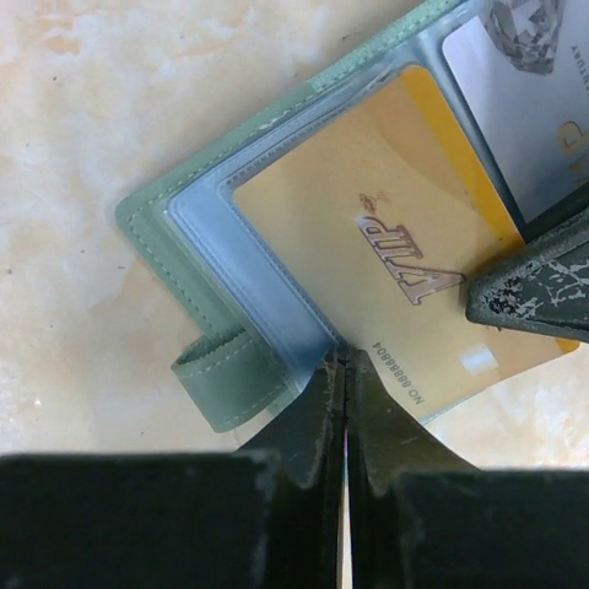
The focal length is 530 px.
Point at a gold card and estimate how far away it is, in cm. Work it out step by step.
Location: (374, 211)
Opposite edges: (325, 128), (502, 378)
Size in pixels = √((502 - 325)² + (378 - 128)²) = 306 px
Actual size ≈ 8.4 cm
Depth = focal length · actual size / size in pixels = 530 · 8.4 / 306 = 14.5 cm
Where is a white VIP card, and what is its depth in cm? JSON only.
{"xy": [560, 61], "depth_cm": 14.3}
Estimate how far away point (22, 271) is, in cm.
13.0
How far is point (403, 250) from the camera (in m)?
0.137
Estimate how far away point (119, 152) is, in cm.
13.2
